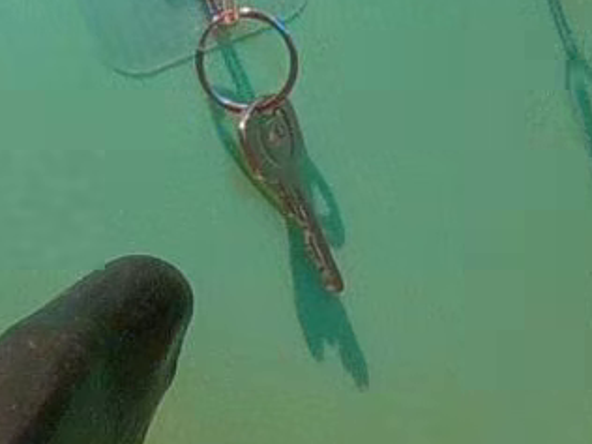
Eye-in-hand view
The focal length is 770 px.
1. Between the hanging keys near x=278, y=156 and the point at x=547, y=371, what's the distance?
12.0 cm
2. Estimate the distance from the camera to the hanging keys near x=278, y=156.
18.9 cm
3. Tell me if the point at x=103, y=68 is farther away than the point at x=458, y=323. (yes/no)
No
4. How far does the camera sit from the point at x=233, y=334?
19.2 cm
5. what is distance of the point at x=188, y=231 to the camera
18.3 cm
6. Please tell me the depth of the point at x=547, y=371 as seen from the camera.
24.2 cm
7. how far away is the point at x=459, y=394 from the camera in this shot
22.7 cm
